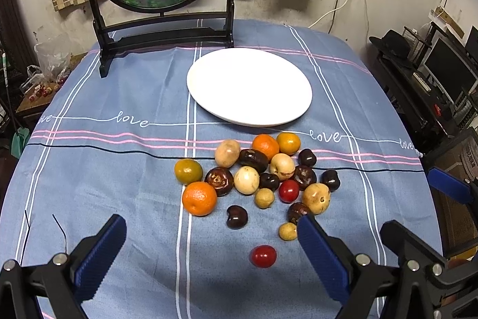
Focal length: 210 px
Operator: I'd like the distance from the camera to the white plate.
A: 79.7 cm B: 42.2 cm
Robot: B
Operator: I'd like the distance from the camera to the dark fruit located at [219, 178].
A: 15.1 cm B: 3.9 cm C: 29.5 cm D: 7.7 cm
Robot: C
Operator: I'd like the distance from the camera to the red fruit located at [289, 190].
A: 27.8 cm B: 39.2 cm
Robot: A
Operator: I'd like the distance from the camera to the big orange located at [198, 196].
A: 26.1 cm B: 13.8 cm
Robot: A
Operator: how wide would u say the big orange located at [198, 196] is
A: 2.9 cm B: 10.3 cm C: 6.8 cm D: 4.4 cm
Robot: D
